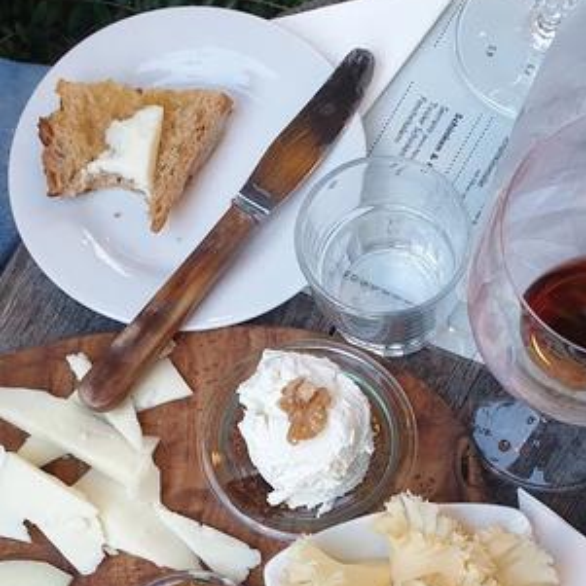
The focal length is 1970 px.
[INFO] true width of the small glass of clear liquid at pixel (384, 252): 80 mm
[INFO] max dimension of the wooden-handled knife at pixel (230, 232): 206 mm
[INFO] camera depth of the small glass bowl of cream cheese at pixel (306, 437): 871 mm
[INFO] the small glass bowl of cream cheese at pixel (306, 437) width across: 97 mm
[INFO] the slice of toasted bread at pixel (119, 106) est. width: 82 mm
